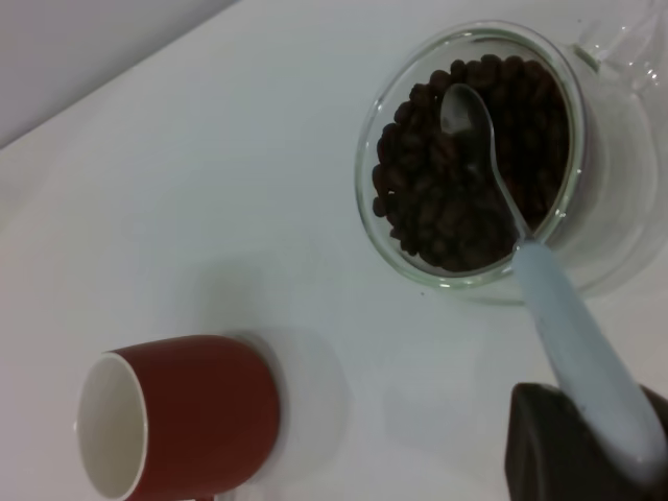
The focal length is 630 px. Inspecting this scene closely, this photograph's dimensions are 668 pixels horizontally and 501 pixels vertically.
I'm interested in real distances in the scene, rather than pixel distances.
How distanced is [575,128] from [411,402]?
168mm

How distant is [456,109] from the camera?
0.218m

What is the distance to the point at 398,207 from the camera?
227 millimetres

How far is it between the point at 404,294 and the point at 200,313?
0.573 ft

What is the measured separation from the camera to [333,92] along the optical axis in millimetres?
365

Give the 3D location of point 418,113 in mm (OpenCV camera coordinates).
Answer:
(32, -51, 228)

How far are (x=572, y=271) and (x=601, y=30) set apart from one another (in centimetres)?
9.8

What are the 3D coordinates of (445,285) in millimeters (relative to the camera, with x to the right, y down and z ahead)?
(39, 10, 215)

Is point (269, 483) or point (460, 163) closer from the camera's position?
point (460, 163)

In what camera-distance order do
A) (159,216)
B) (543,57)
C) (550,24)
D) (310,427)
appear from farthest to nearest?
(159,216), (310,427), (550,24), (543,57)

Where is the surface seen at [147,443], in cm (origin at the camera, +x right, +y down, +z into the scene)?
(-8.7, 9.0, 30.8)

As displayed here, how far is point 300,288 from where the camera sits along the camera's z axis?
37.1 cm

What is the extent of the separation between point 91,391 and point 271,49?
0.772ft

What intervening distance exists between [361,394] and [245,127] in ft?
0.635

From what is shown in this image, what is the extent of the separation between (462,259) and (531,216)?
0.026 metres

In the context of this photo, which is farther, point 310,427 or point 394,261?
point 310,427

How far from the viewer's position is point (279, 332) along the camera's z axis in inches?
14.98

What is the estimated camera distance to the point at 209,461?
336mm

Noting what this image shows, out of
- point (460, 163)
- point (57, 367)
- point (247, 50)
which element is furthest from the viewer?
point (57, 367)

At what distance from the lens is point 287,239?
1.255 feet

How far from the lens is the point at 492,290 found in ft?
0.936

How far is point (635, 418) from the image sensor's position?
0.106 m

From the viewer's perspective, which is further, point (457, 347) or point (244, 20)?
point (244, 20)
